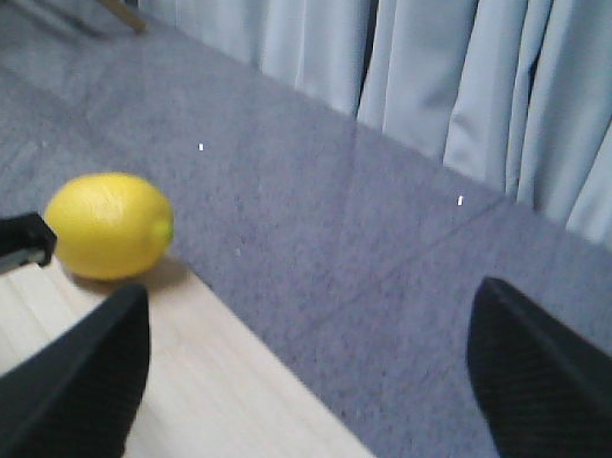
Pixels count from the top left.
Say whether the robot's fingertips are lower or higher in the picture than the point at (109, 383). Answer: higher
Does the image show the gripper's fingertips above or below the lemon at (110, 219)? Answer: below
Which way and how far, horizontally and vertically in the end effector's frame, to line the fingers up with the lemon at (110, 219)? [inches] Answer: left 4.8, down 3.1
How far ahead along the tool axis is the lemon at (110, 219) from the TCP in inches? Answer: 8.4
